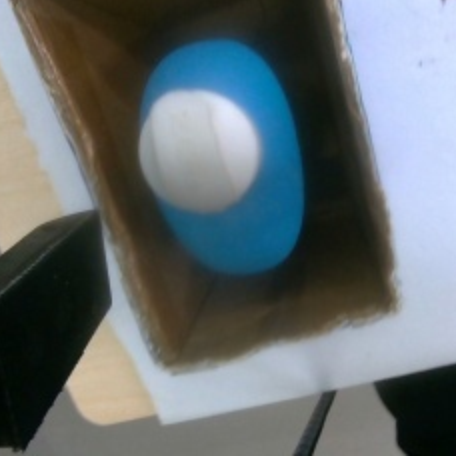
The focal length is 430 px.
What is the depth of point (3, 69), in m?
0.319
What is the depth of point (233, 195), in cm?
12.0
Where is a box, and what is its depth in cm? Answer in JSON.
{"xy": [103, 25], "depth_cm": 19.2}
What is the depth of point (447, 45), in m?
0.276
